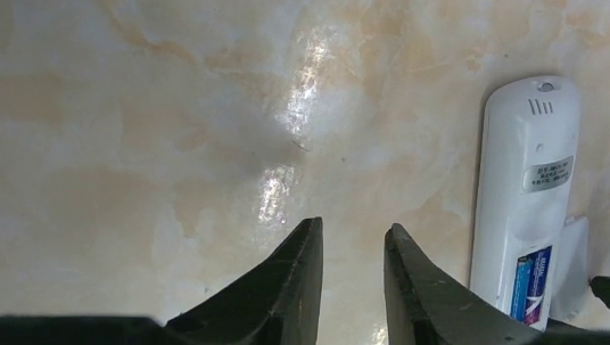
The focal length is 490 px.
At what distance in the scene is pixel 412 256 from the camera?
11.7cm

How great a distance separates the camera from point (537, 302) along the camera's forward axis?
8.91 inches

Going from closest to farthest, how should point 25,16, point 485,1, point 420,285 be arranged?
point 420,285 → point 25,16 → point 485,1

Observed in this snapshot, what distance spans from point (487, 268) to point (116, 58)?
173 mm

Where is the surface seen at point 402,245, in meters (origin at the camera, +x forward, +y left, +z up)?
(0.126, -0.025, -0.019)

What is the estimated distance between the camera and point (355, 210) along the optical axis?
0.189 metres

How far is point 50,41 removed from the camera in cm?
13.1

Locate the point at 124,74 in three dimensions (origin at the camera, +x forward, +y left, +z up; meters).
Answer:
(0.140, 0.049, 0.027)

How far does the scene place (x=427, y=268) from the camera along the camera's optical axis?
0.108m

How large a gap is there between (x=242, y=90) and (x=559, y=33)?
0.135m

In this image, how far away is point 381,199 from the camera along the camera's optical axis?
192 mm

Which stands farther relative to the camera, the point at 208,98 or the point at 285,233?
the point at 285,233

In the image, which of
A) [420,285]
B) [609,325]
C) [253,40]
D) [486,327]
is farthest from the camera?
[609,325]

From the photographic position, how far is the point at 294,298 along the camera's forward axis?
10.2cm

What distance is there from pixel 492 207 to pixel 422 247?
0.035m

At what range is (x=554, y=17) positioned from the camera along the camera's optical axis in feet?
0.627

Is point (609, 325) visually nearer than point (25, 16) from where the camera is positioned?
No

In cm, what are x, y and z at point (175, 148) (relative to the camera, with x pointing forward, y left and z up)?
(15.3, 3.9, 0.7)

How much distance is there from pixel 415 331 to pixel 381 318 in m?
0.131

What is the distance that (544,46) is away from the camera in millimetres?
194

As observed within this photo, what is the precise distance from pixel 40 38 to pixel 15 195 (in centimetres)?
4.4

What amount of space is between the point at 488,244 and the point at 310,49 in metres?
0.118

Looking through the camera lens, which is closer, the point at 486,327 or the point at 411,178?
the point at 486,327
